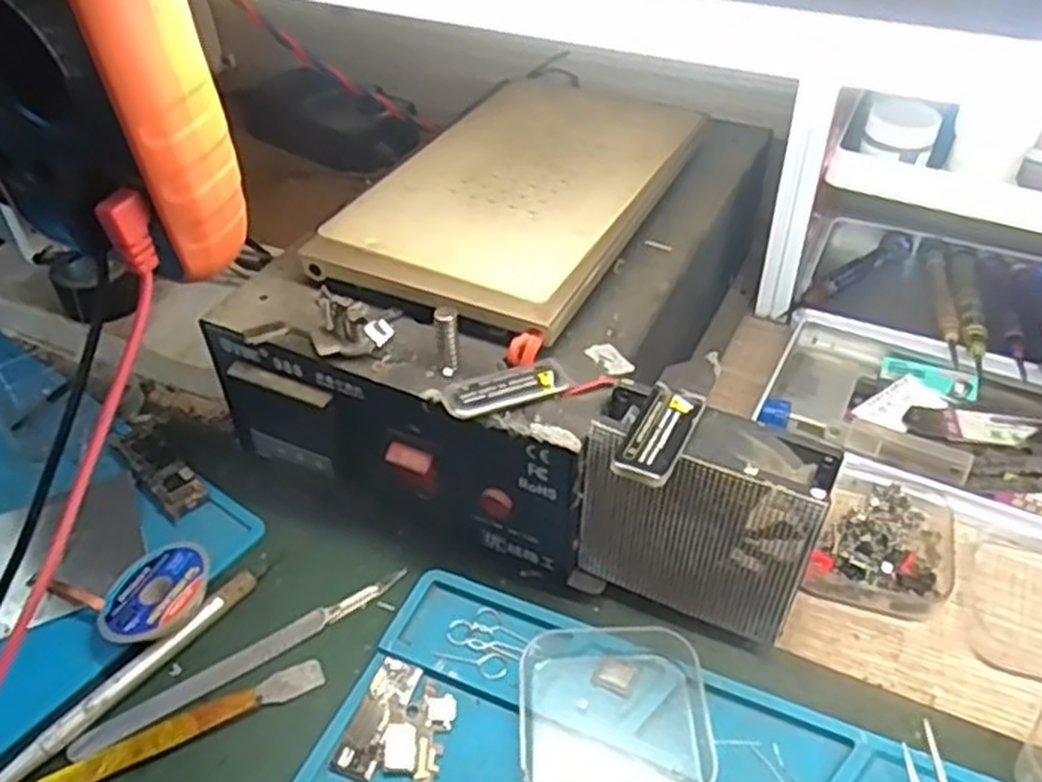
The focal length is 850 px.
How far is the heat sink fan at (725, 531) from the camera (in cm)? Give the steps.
Opposite edges: (582, 458), (819, 536)
Physical size ≈ 9.1 cm
Size in the image = sqrt((819 - 582)^2 + (536 - 458)^2) = 250 px
Distance from the camera = focal length * physical size / size in the image = 850 * 9.1 / 250 = 30.9 cm
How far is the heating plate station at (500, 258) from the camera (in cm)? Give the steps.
Opposite edges: (622, 95), (441, 529)
Physical size ≈ 22.0 cm
Size in the image = sqrt((622 - 441)^2 + (529 - 95)^2) = 470 px
Distance from the camera = focal length * physical size / size in the image = 850 * 22.0 / 470 = 39.8 cm
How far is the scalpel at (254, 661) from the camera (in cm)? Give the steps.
Opposite edges: (67, 755), (406, 574)
Physical size ≈ 14.7 cm
Size in the image = sqrt((406 - 67)^2 + (755 - 574)^2) = 384 px
Distance from the camera = focal length * physical size / size in the image = 850 * 14.7 / 384 = 32.5 cm
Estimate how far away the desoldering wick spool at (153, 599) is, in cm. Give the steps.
Opposite edges: (101, 636), (206, 552)
Physical size ≈ 5.3 cm
Size in the image = sqrt((206 - 101)^2 + (636 - 552)^2) = 134 px
Distance from the camera = focal length * physical size / size in the image = 850 * 5.3 / 134 = 33.6 cm
